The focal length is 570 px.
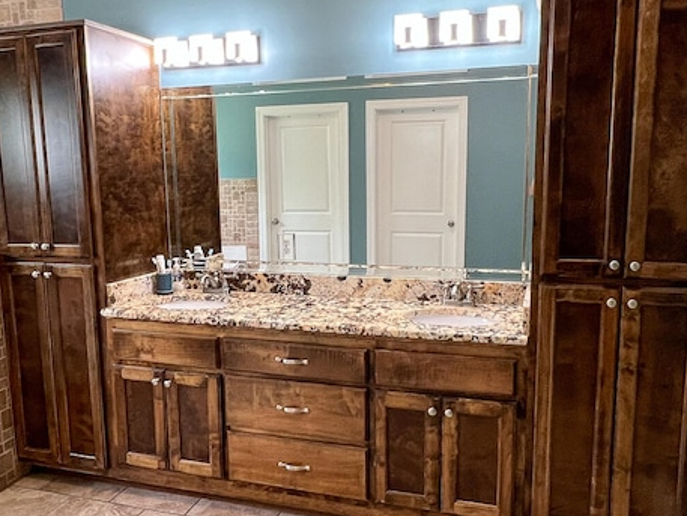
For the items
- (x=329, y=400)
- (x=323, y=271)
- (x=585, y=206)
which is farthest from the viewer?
(x=323, y=271)

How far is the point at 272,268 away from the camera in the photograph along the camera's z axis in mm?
2802

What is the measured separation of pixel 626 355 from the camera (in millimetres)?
1884

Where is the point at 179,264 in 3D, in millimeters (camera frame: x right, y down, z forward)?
(-831, 31, 2940)

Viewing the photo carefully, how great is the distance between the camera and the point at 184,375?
8.00 ft

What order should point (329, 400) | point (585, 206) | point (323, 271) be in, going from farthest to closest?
point (323, 271), point (329, 400), point (585, 206)

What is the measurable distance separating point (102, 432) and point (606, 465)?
6.91 ft

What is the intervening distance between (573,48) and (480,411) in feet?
4.16

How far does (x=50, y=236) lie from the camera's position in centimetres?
259

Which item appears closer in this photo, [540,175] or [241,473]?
[540,175]

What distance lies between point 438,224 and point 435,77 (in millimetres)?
630

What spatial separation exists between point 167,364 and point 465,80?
1.74 metres

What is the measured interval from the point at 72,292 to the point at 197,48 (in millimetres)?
1282

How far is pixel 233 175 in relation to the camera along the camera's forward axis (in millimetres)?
2806

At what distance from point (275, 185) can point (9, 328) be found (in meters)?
1.41

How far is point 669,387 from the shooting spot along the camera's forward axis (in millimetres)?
1865

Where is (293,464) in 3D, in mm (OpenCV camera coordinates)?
(-199, 831, 2323)

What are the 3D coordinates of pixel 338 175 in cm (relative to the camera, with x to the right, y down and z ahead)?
(-2, -38, 262)

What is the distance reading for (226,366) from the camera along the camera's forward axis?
2.37m

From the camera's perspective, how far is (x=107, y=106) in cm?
255

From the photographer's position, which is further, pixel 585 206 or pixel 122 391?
pixel 122 391

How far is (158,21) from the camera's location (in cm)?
289
